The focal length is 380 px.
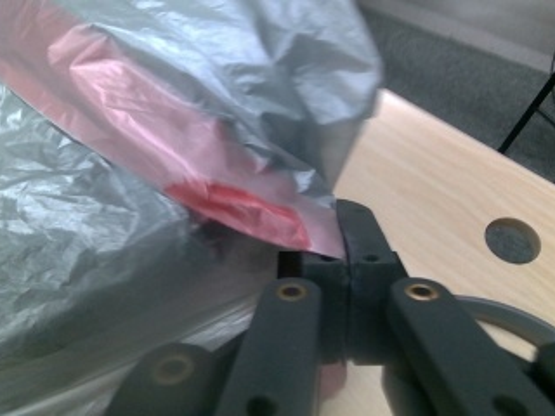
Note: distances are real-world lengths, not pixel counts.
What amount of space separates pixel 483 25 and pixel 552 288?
5.150ft

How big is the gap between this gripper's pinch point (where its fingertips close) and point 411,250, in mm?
272

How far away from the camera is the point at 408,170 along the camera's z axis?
405 millimetres

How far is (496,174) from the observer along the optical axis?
38.6 centimetres

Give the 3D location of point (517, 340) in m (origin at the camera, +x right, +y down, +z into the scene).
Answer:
(0.199, 0.110, 0.300)

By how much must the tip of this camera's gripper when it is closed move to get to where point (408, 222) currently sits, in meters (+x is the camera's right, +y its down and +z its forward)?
(0.117, 0.009, 0.261)

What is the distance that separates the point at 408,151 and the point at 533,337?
8.63 inches

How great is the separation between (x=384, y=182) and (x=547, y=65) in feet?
4.506

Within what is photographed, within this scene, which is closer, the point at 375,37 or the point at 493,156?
the point at 493,156

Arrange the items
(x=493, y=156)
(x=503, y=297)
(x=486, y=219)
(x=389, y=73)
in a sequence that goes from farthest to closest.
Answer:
(x=389, y=73), (x=493, y=156), (x=486, y=219), (x=503, y=297)

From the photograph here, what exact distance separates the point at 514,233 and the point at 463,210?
0.051m

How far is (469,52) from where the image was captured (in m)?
1.432

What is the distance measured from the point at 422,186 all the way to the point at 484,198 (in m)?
0.063

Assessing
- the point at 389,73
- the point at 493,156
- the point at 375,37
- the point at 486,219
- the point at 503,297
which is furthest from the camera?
the point at 375,37

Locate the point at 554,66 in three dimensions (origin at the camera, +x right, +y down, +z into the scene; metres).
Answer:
(1.008, -0.516, 1.305)

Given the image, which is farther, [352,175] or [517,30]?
[517,30]

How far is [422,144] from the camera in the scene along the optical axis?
421 mm

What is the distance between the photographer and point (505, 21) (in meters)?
1.489

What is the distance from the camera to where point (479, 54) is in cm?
141.9

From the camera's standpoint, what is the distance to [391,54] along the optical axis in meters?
1.498

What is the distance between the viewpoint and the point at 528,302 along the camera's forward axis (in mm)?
314

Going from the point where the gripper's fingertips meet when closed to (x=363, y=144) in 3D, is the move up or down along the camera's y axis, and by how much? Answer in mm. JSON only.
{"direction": "up", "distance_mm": 80}

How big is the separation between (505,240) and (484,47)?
4.594 ft

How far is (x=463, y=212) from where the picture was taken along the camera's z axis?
369mm

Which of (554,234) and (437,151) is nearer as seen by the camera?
(554,234)

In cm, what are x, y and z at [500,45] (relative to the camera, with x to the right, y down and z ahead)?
(87.7, -63.9, 142.2)
